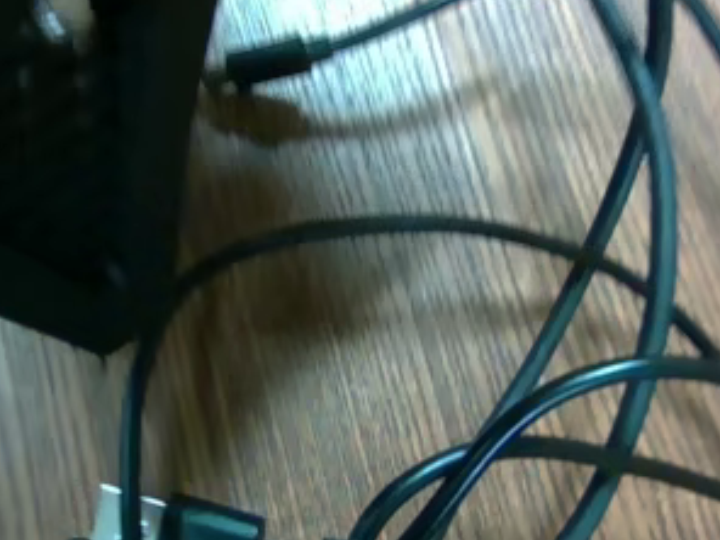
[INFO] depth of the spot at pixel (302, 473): 14.7 centimetres
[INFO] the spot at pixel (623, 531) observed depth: 15.8 centimetres
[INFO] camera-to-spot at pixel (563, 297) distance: 16.7 centimetres
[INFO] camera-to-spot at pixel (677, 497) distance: 16.2 centimetres
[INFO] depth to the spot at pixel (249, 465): 14.5 centimetres
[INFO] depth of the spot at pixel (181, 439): 14.4 centimetres
